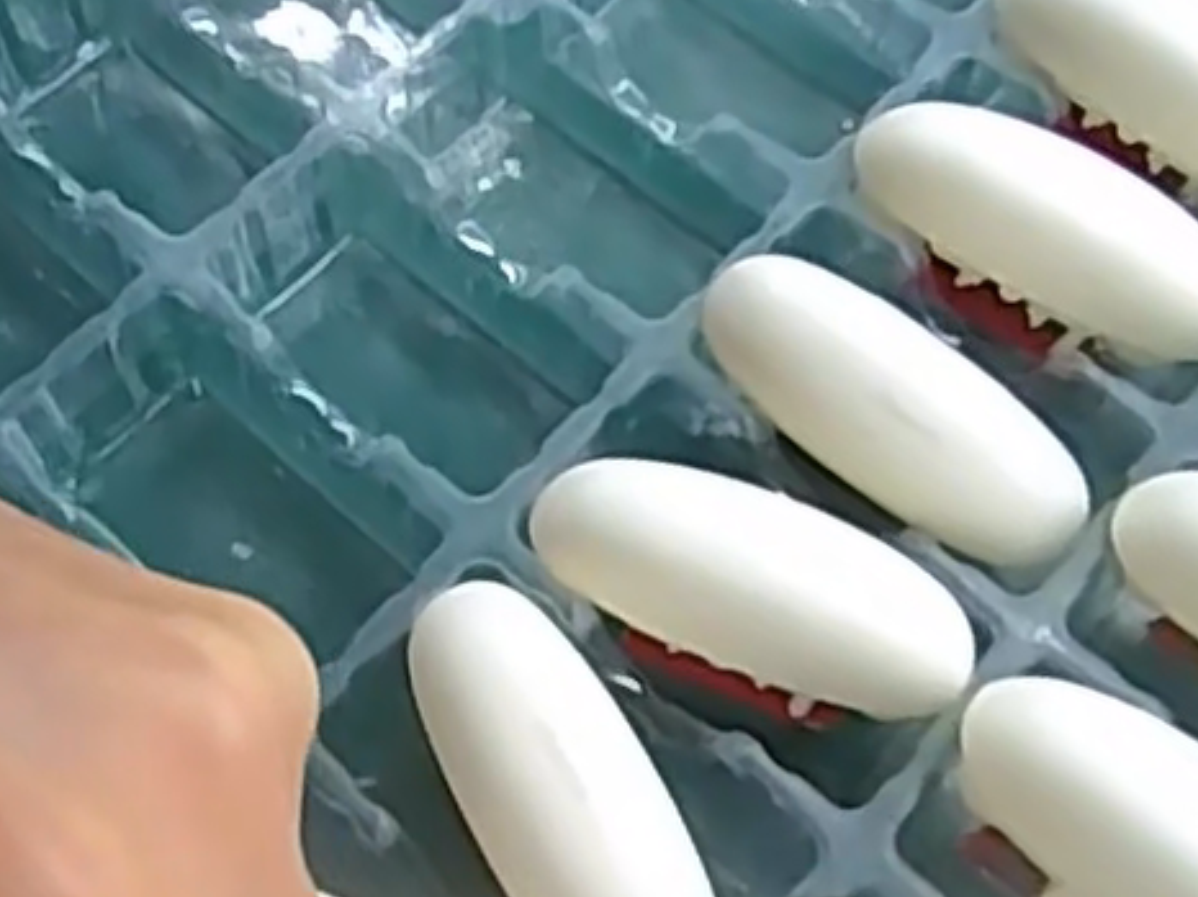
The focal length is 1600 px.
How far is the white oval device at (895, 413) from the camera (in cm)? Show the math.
Endpoints: (713, 279), (1072, 542)
True size ≈ 7.0 cm
Apparent size = sqrt((1072 - 713)^2 + (542 - 279)^2) = 445 px
Depth = focal length * true size / apparent size = 1600 * 7.0 / 445 = 25.2 cm
